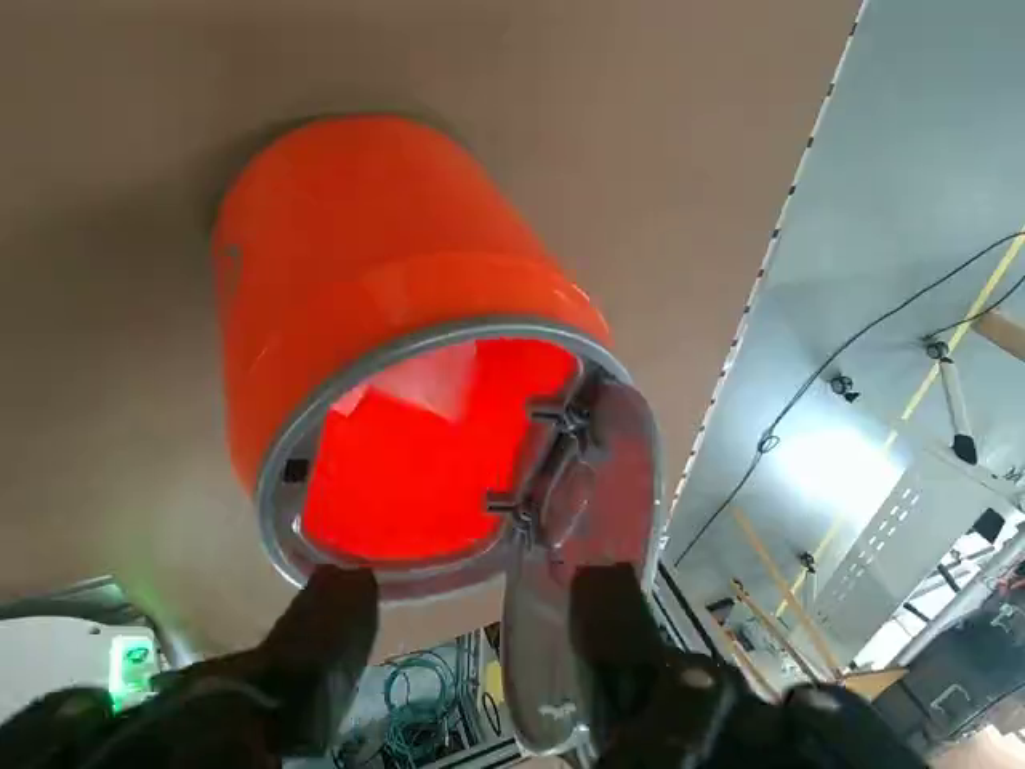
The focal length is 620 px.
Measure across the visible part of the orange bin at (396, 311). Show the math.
Real size ≈ 20.7 cm
Opposite edges: (231, 187), (484, 494)
Size in the image = √((484 - 231)² + (494 - 187)²) = 398 px
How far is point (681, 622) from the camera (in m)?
0.760
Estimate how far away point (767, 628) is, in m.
2.913
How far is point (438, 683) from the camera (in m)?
2.239
